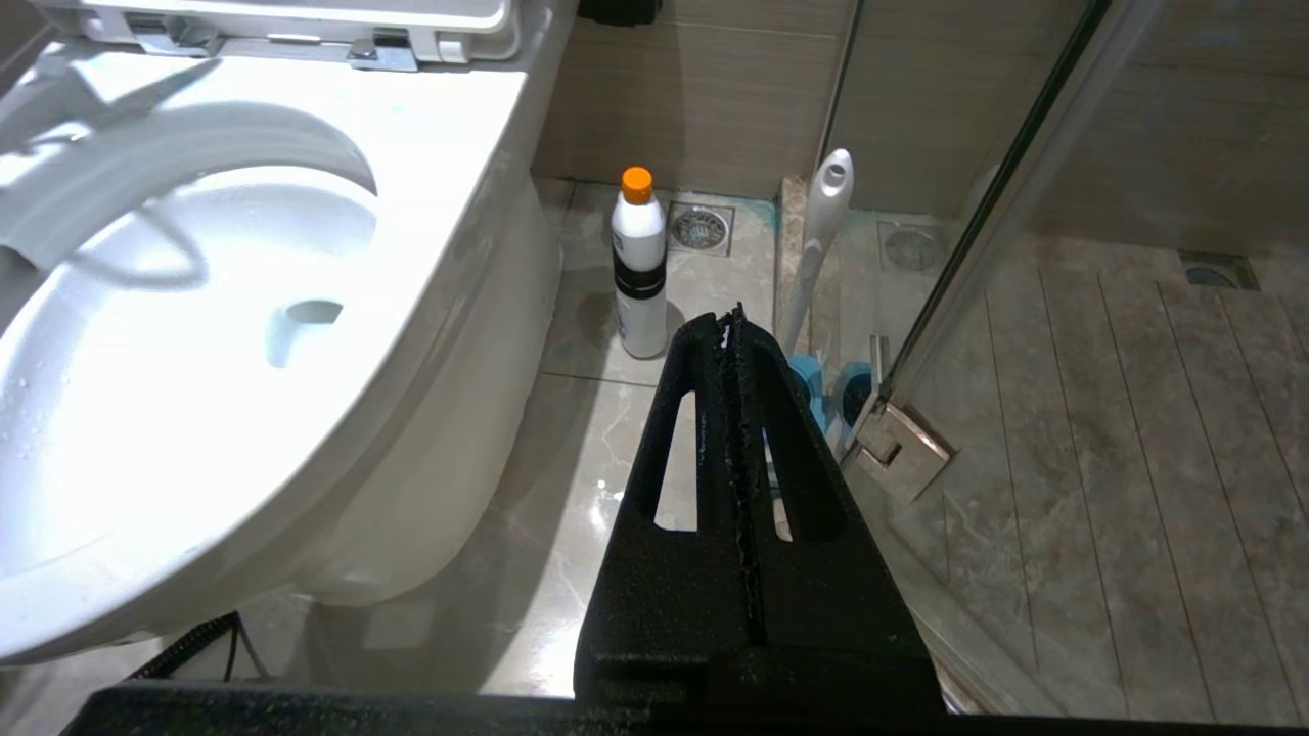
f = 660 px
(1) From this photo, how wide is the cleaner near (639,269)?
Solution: 6.1 cm
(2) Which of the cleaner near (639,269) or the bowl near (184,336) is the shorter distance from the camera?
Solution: the bowl
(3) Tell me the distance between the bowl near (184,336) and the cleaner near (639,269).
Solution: 44.4 cm
